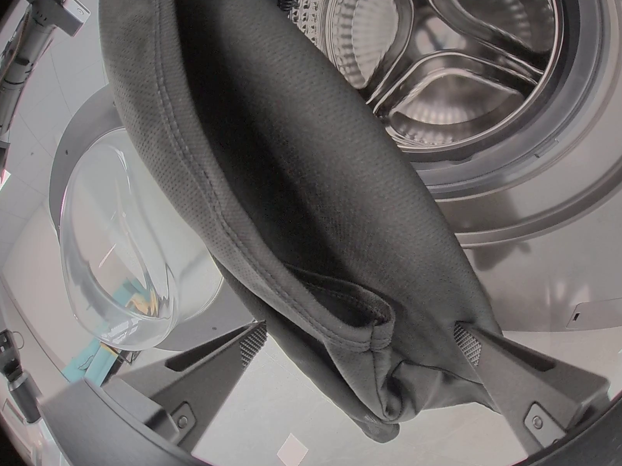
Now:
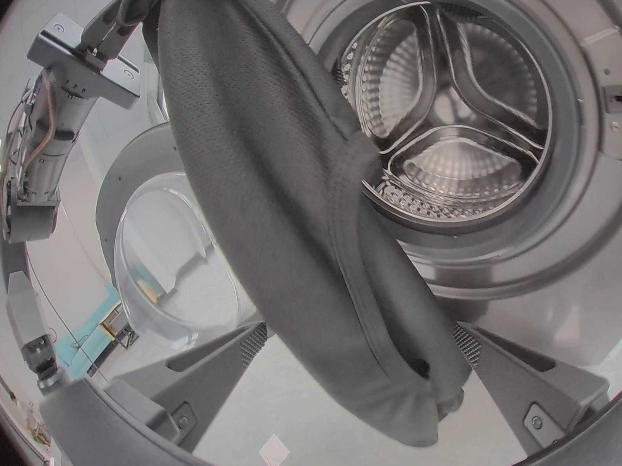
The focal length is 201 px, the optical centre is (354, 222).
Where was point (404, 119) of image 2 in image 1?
[383, 60]
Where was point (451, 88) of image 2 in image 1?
[433, 18]
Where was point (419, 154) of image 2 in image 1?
[406, 98]
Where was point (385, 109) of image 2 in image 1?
[360, 54]
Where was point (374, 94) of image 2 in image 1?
[347, 40]
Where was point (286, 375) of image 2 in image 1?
[278, 375]
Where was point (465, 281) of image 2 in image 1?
[489, 218]
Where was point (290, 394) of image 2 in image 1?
[283, 397]
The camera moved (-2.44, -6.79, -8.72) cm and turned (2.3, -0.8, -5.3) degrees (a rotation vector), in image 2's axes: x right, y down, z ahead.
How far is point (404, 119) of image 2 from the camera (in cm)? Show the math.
In image 1: (383, 60)
Lens distortion: too large to triangulate
Depth ≈ 45.0 cm
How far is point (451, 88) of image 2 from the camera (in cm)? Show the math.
In image 1: (433, 18)
Lens distortion: too large to triangulate
Depth ≈ 34.2 cm
